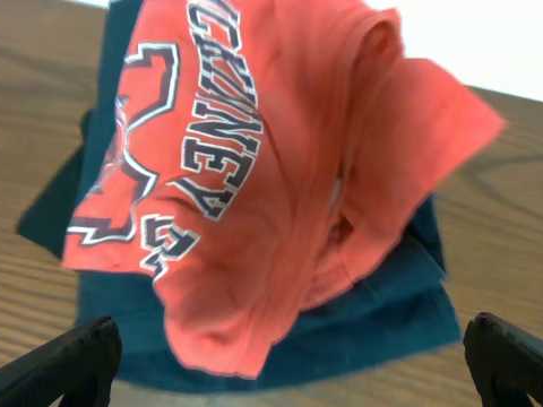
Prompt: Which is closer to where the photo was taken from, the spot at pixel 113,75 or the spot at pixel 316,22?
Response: the spot at pixel 316,22

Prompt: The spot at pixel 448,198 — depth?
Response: around 351 mm

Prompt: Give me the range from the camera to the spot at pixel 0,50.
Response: around 392 mm

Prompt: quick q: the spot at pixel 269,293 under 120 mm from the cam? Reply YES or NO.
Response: NO

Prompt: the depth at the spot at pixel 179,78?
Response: around 234 mm

